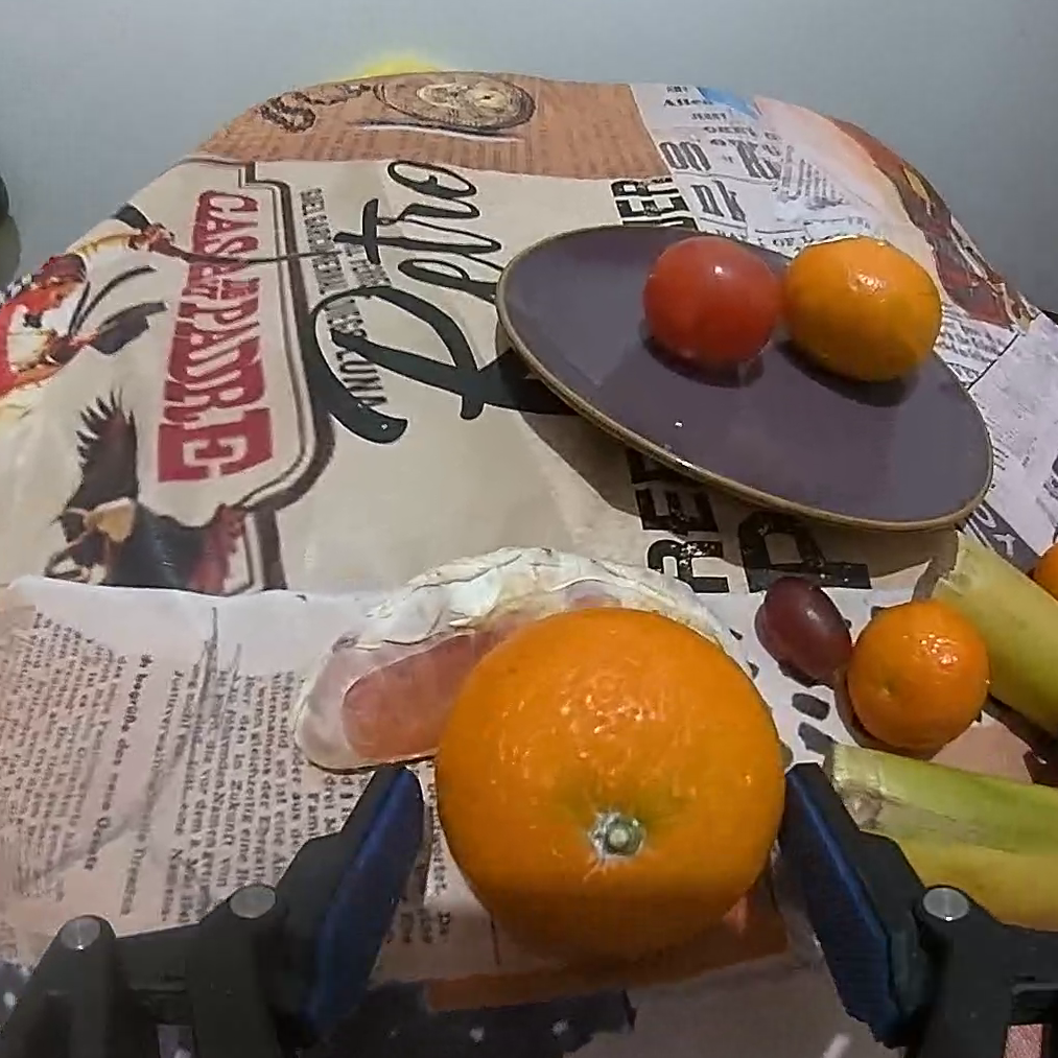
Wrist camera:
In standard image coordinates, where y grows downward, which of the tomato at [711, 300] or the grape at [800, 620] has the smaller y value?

the tomato

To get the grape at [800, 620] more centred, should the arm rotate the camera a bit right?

yes

